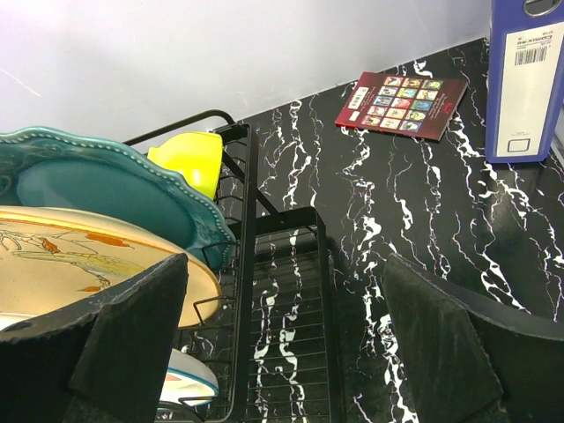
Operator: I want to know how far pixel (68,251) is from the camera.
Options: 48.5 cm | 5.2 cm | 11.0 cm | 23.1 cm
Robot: 23.1 cm
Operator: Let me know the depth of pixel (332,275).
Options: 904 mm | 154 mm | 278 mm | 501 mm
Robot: 501 mm
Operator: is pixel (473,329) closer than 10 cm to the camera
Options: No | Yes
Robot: Yes
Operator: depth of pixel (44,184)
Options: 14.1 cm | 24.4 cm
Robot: 24.4 cm
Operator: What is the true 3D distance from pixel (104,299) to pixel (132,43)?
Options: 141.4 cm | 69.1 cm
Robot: 69.1 cm
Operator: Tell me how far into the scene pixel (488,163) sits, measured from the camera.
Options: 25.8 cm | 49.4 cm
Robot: 49.4 cm
